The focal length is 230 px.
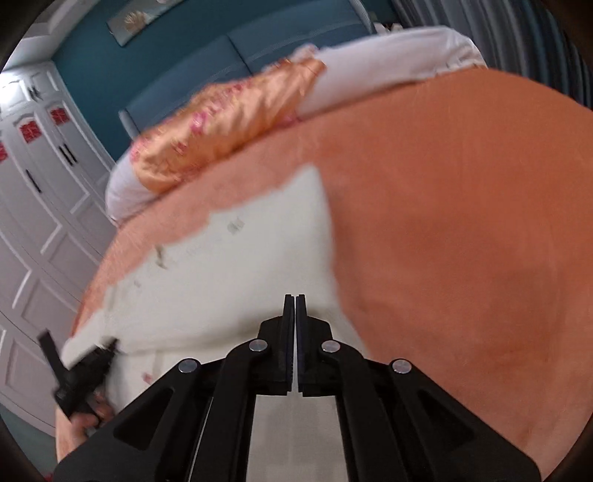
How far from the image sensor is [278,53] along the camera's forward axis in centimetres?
106.3

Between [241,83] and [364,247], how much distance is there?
647 mm

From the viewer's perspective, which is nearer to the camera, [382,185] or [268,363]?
[268,363]

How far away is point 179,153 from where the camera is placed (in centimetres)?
63.4

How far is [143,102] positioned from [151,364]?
5.558 ft

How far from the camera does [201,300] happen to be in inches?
8.82

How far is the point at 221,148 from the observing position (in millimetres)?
631

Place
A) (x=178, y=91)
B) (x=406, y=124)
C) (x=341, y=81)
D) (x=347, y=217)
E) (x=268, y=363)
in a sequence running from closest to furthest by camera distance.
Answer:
(x=268, y=363), (x=347, y=217), (x=406, y=124), (x=341, y=81), (x=178, y=91)

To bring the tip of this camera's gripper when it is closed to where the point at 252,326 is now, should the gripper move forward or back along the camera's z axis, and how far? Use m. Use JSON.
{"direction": "forward", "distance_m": 0.040}

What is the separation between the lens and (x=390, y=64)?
46.6 cm

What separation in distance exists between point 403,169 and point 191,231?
36.3 cm

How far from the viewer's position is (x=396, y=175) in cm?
24.2

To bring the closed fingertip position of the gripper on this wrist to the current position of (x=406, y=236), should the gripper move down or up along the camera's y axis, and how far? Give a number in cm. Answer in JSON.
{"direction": "up", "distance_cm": 4.1}

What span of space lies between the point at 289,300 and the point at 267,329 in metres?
0.023

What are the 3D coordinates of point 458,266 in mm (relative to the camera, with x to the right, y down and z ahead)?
(122, 19, 139)

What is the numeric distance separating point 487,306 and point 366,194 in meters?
0.173

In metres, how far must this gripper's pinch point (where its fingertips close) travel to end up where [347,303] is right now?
0.054

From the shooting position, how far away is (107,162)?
135.3 centimetres

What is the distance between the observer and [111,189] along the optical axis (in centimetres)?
70.5

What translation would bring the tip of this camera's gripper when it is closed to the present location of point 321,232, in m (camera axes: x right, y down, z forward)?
(0.021, -0.044, 0.061)

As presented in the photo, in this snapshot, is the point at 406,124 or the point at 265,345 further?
the point at 406,124

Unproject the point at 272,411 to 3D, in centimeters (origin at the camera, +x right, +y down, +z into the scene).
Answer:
(-1.6, 11.6, 12.3)

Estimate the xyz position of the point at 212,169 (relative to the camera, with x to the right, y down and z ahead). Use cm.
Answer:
(-25.1, -21.3, 63.0)

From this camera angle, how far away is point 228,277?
229 mm

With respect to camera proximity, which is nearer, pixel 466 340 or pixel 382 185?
pixel 466 340

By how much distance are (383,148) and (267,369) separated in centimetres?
32.2

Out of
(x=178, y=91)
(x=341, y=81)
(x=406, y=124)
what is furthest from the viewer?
(x=178, y=91)
